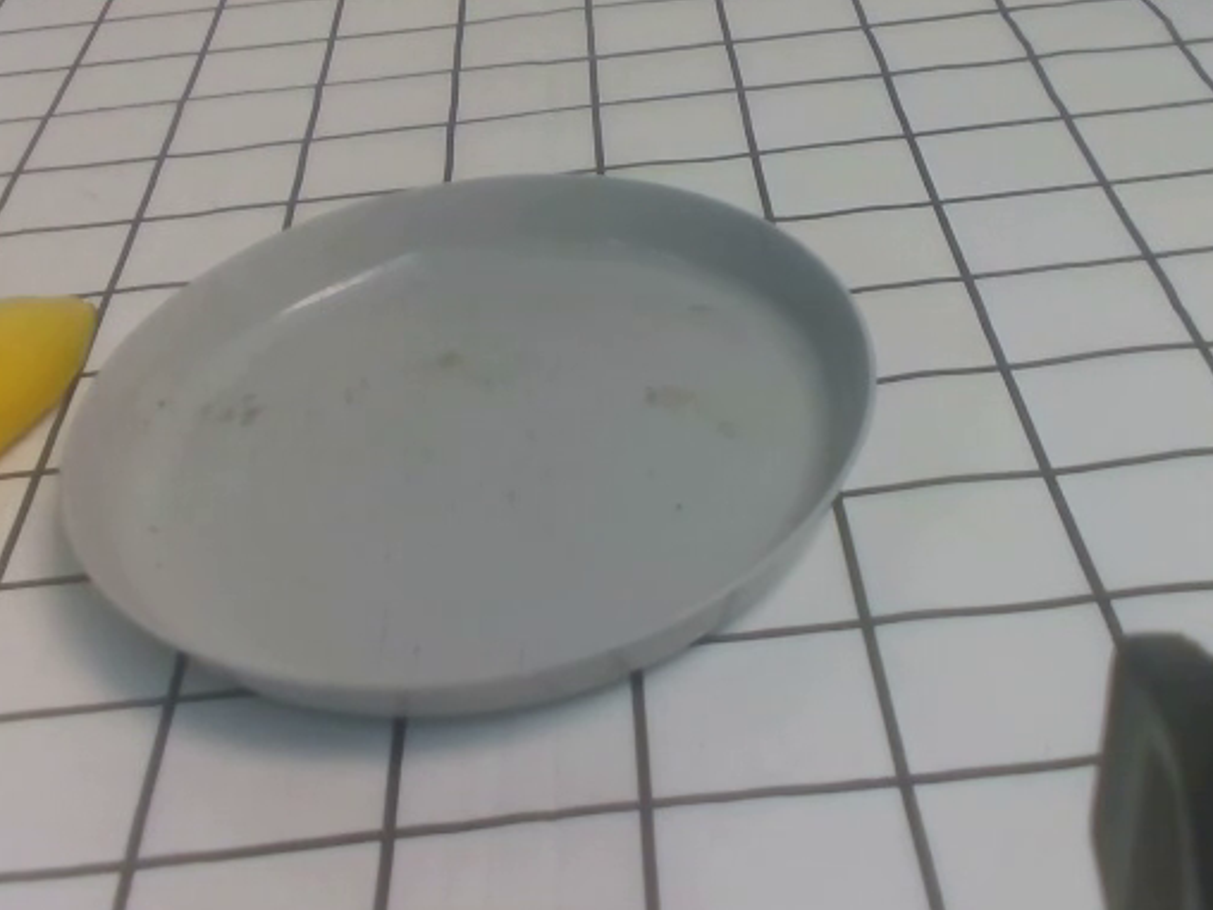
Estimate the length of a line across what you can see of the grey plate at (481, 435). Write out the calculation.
Actual size ≈ 19.0 cm
Opposite edges: (62, 521), (873, 376)
Size in the image = sqrt((873 - 62)^2 + (521 - 376)^2) = 824 px
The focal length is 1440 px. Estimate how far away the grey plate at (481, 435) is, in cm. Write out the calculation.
Depth = focal length * actual size / size in the image = 1440 * 19.0 / 824 = 33.2 cm
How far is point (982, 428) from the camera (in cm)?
34.9
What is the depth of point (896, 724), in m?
0.287
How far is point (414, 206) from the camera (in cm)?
41.5
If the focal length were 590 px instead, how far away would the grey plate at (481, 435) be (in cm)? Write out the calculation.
Depth = focal length * actual size / size in the image = 590 * 19.0 / 824 = 13.6 cm
